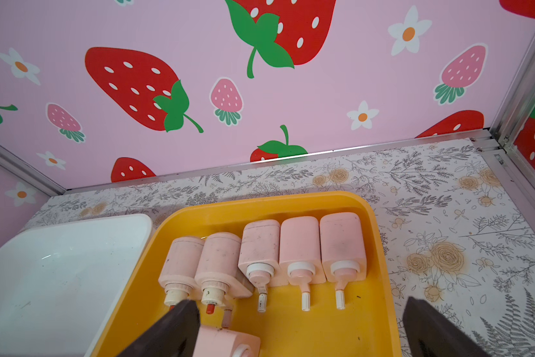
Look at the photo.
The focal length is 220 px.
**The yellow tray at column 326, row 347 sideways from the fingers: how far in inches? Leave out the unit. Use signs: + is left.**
-1.3

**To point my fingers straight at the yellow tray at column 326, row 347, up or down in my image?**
down

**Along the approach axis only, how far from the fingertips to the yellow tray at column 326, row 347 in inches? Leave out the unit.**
3.9

